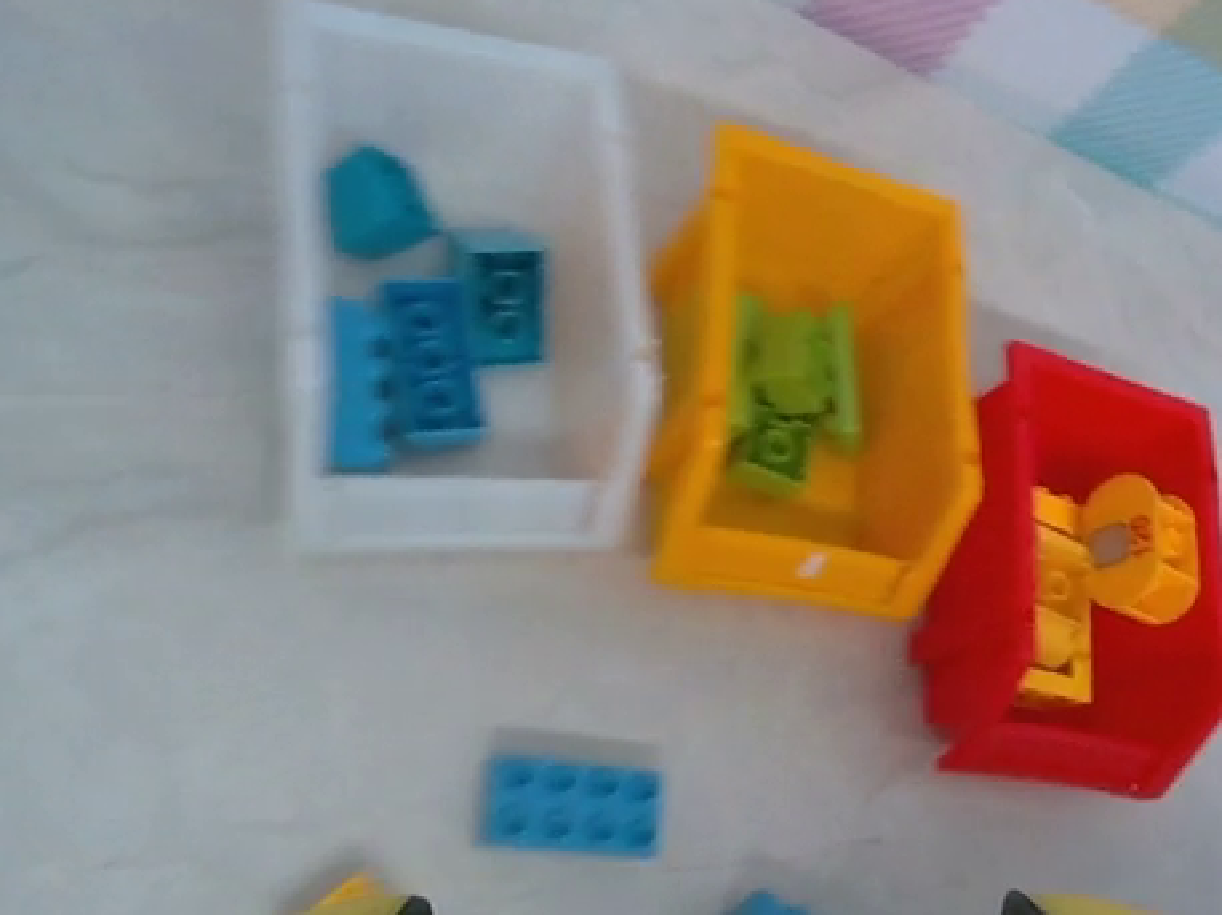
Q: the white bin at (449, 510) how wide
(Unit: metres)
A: It measures about 0.124 metres.
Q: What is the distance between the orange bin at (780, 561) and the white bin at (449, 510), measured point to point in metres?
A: approx 0.129 metres
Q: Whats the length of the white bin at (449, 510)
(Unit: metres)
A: 0.186 metres, roughly.
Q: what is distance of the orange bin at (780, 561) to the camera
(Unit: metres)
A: I'd estimate 0.413 metres.
